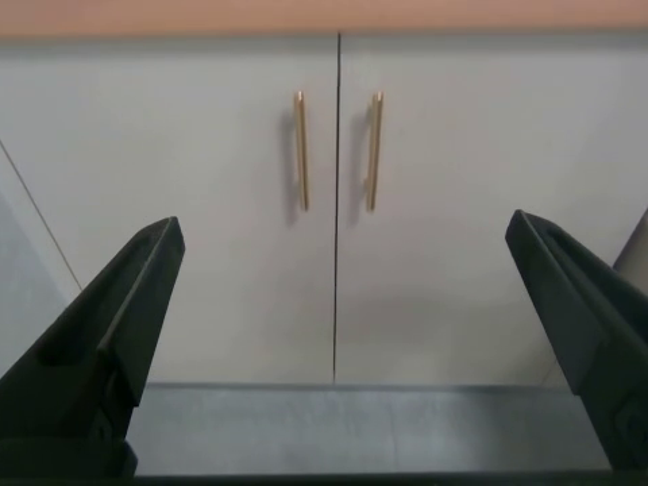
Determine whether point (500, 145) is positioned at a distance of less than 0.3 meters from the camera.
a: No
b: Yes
a
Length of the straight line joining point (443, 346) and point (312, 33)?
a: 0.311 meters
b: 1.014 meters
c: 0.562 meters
c
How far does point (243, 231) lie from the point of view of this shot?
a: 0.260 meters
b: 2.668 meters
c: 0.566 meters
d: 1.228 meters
c
